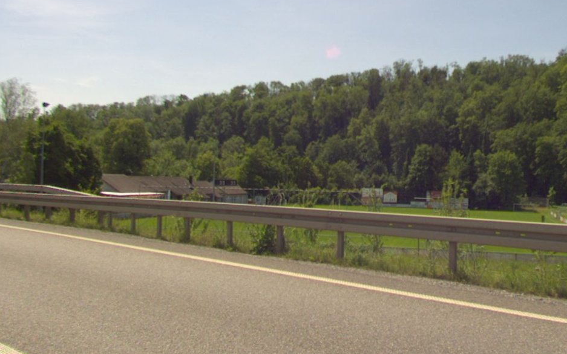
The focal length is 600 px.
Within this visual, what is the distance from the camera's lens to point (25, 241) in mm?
12549

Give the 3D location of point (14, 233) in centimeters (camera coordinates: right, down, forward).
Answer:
(-584, 118, 1421)

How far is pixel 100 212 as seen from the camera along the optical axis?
14.3 m

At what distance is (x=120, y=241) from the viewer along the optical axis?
1207 centimetres

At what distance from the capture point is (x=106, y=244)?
11.6m

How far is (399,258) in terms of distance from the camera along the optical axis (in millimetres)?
52755

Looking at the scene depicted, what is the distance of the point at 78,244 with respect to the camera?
1177 cm

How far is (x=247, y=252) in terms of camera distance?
56.9 m

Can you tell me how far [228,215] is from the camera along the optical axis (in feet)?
36.1

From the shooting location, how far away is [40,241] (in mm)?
12376
